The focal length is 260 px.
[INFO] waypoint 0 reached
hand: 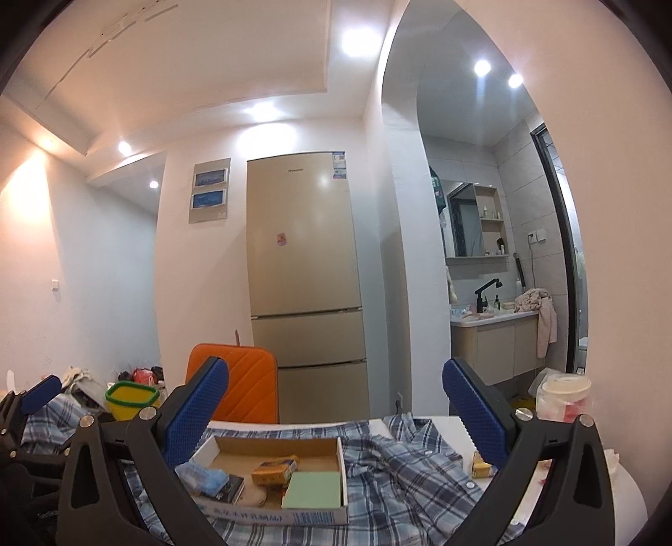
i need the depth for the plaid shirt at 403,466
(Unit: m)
0.30
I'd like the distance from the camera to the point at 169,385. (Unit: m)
1.58
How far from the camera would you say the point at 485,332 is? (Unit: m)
1.29
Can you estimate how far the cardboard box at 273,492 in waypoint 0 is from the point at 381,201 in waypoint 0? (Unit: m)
1.64
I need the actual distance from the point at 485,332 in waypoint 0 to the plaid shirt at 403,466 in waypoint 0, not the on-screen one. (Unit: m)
1.25
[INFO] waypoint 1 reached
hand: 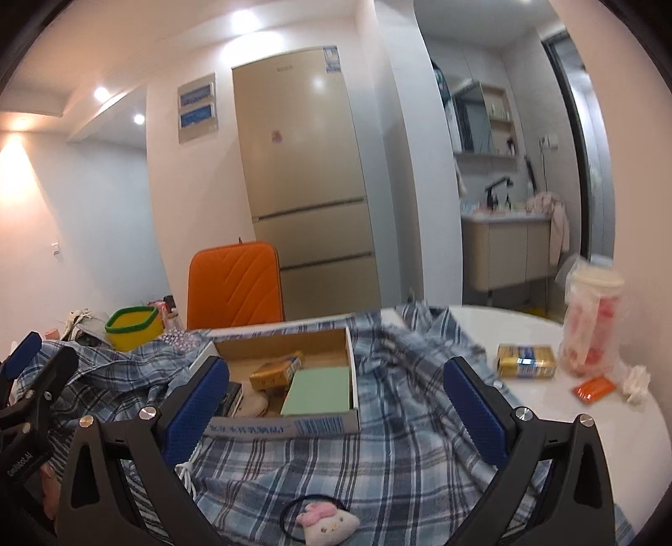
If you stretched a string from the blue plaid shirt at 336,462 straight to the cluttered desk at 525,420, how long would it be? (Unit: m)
0.22
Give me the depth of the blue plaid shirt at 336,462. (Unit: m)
0.21
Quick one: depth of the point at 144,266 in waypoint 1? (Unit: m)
2.67
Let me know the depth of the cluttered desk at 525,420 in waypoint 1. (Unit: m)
0.06
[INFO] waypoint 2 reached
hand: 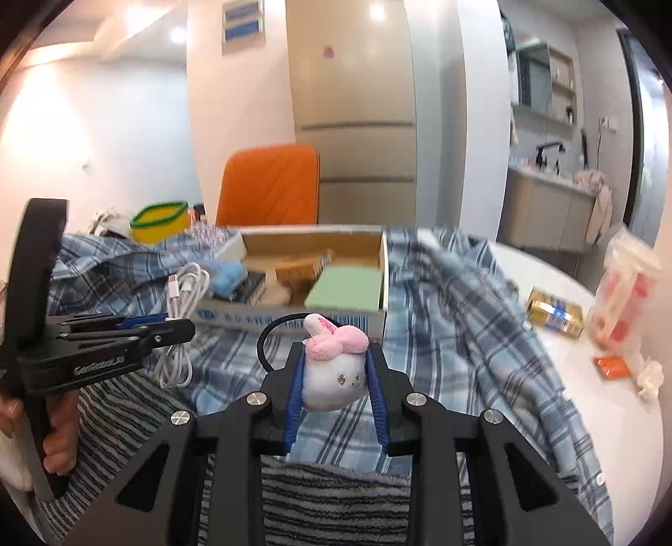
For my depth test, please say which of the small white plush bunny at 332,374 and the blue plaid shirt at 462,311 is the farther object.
blue plaid shirt
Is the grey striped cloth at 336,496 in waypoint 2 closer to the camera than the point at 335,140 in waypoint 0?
yes
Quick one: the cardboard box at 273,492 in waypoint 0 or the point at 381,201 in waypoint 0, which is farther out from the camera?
point at 381,201 in waypoint 0
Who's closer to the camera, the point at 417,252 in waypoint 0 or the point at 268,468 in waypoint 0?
point at 268,468 in waypoint 0
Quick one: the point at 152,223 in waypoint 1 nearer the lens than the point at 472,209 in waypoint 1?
no
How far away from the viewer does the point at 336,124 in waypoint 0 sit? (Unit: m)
1.82
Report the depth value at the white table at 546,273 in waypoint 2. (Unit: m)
0.35
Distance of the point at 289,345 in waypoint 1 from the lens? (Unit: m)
0.41
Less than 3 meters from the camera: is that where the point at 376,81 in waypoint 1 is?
yes
